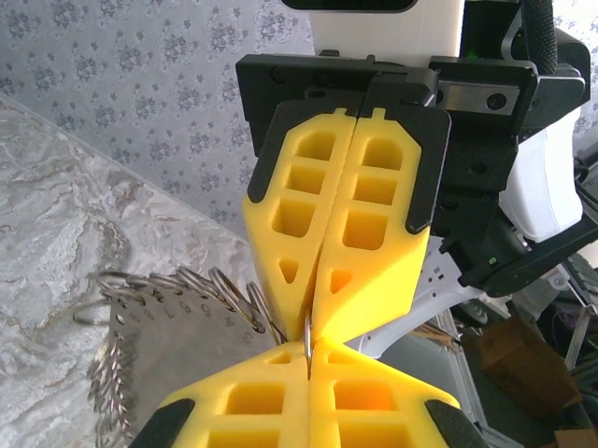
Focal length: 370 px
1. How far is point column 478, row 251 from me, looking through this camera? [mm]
~406 millimetres
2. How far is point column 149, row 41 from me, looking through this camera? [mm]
~623 millimetres
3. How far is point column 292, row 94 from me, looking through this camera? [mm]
~133 millimetres
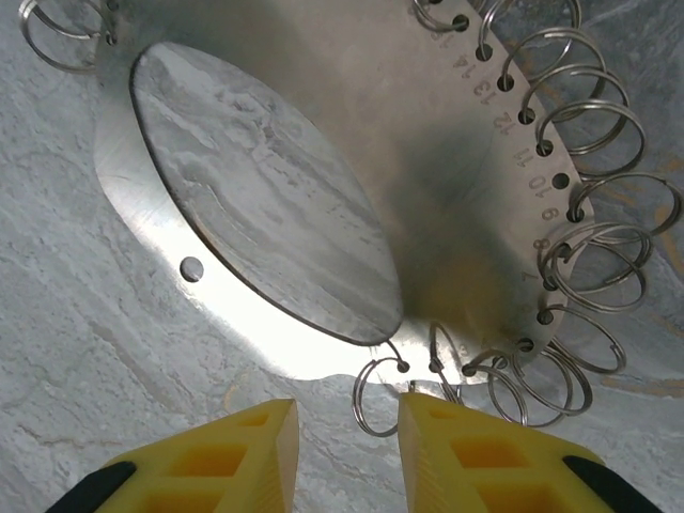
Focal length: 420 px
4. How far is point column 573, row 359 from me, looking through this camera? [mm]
~118 millimetres
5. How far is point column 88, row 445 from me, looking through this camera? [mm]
~162 millimetres
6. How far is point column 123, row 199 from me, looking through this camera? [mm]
~138 millimetres
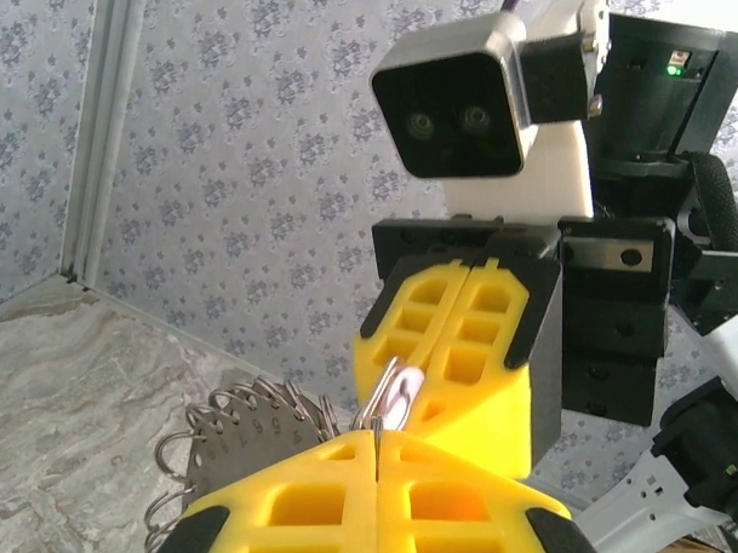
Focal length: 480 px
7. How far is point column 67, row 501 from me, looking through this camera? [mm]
~501 millimetres
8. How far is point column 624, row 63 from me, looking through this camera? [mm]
~183 millimetres
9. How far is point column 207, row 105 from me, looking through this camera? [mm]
~678 millimetres
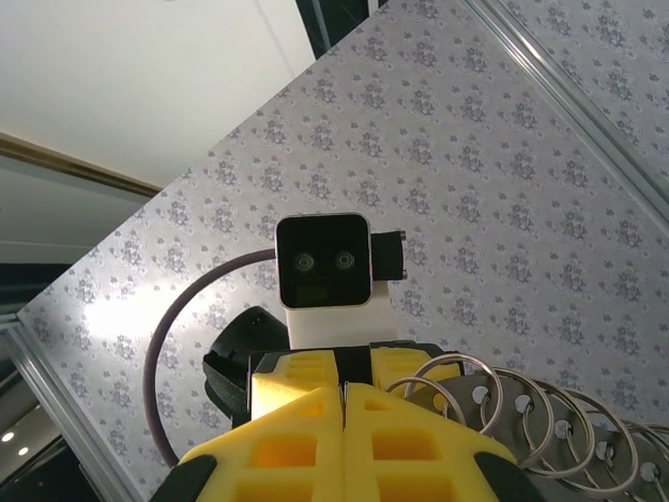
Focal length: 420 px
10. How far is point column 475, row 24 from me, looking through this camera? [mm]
~723 millimetres
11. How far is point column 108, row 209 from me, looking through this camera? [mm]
~2666 millimetres
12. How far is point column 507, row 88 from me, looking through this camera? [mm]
~711 millimetres
